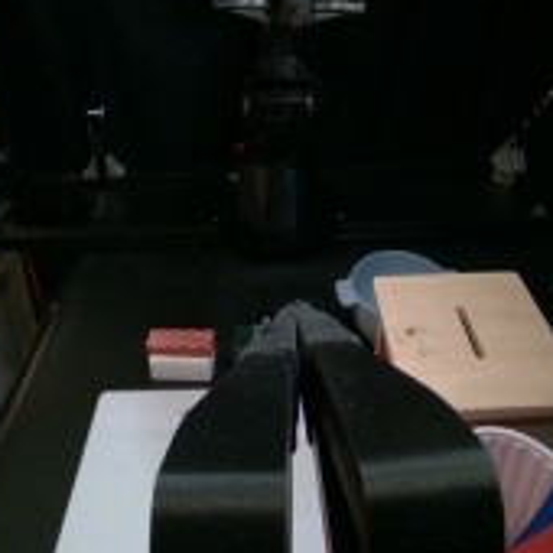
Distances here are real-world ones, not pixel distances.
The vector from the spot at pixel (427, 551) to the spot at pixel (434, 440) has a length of 1.3cm.
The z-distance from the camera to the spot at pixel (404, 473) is 7.4cm.
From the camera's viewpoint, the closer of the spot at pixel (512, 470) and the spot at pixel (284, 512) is the spot at pixel (284, 512).
